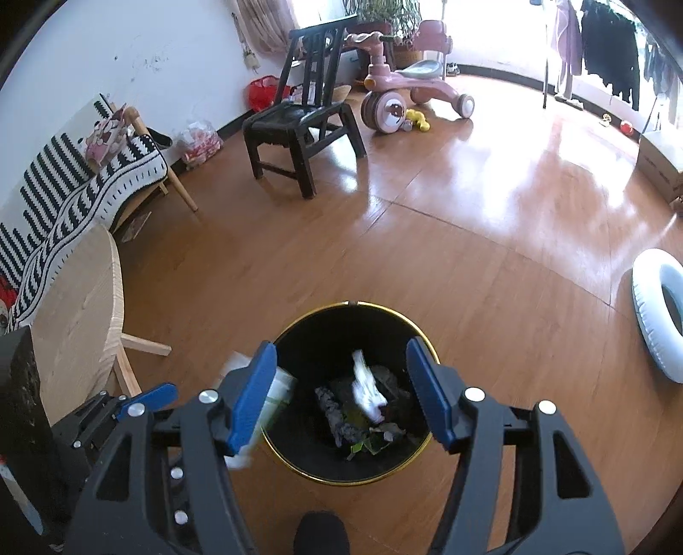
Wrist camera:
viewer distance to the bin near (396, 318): 339 millimetres
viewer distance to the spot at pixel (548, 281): 561 millimetres
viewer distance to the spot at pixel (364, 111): 1054 millimetres
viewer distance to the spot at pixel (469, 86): 1557 millimetres
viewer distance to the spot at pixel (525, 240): 651 millimetres
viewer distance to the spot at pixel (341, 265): 738 millimetres
